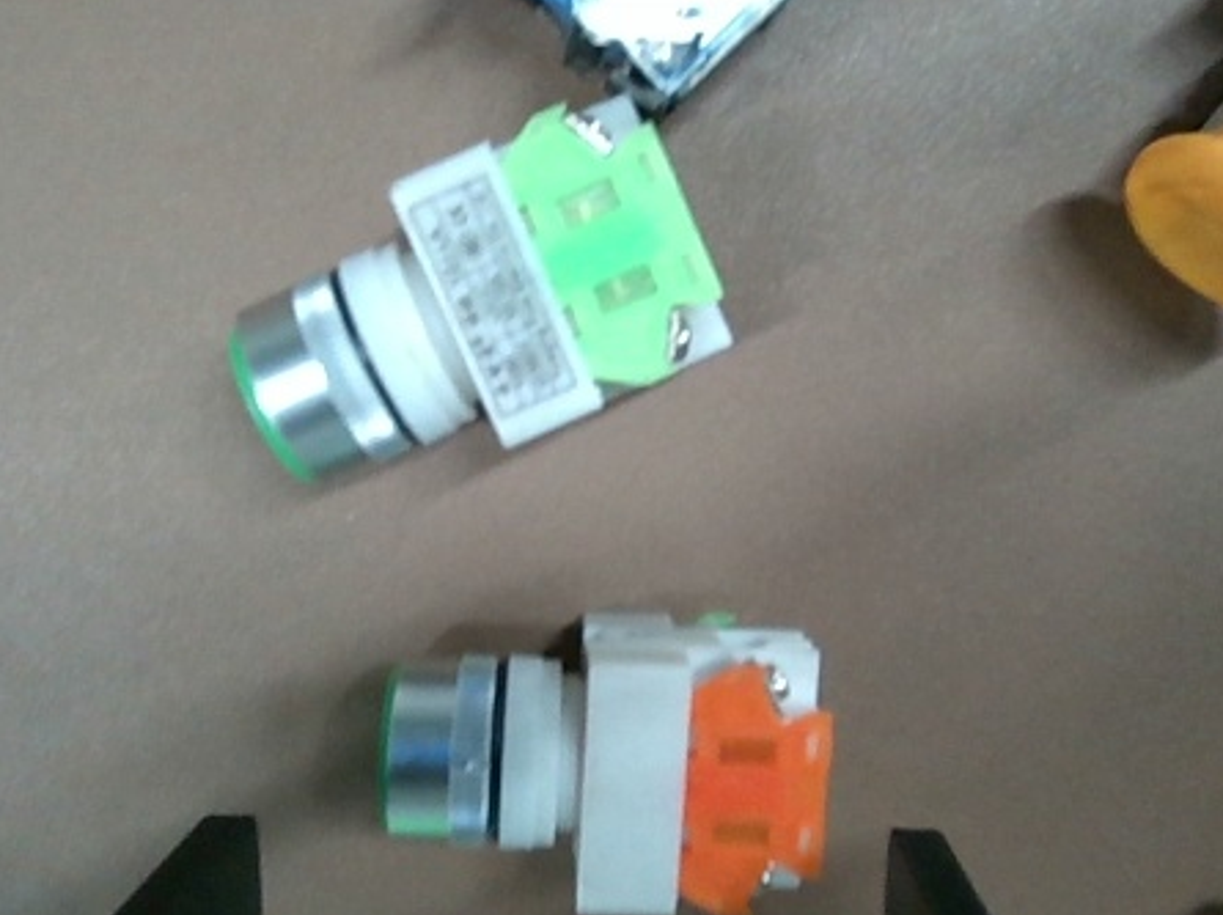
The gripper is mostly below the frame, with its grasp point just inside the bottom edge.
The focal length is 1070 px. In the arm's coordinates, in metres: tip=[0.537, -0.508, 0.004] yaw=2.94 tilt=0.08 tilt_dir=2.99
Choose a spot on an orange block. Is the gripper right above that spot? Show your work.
Orange block: pixel (633, 767)
Going straight down, the gripper lands at: (572, 861)
Error right in the picture ≈ 0.009 m
Error up in the picture ≈ 0.025 m
Picture right, in the arm's axes = (cos(yaw), sin(yaw)) = (cos(2.94), sin(2.94)) = (-0.980, 0.200)
Picture up, in the arm's axes = (-sin(yaw), cos(yaw)) = (-0.200, -0.980)
Move = error right × picture right + error up × picture up = 0.009 × (-0.980, 0.200) + 0.025 × (-0.200, -0.980) = (-0.014, -0.023) m
Goal = tip + move = (0.537, -0.508) + (-0.014, -0.023) = (0.523, -0.531) m
Length of the move = √((-0.014)² + (-0.023)²) = 0.027 m
Lined up (within 0.02 m)? 0.027 ≥ 0.02, so no
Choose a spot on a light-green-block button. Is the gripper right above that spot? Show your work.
Light-green-block button: pixel (493, 298)
Going straight down, the gripper lands at: (572, 861)
Error right in the picture ≈ -0.008 m
Error up in the picture ≈ 0.088 m
Picture right, in the arm's axes = (cos(yaw), sin(yaw)) = (cos(2.94), sin(2.94)) = (-0.980, 0.200)
Picture up, in the arm's axes = (-sin(yaw), cos(yaw)) = (-0.200, -0.980)
Move = error right × picture right + error up × picture up = -0.008 × (-0.980, 0.200) + 0.088 × (-0.200, -0.980) = (-0.010, -0.088) m
Goal = tip + move = (0.537, -0.508) + (-0.010, -0.088) = (0.527, -0.596) m
Length of the move = √((-0.010)² + (-0.088)²) = 0.089 m
Lined up (within 0.02 m)? 0.089 ≥ 0.02, so no
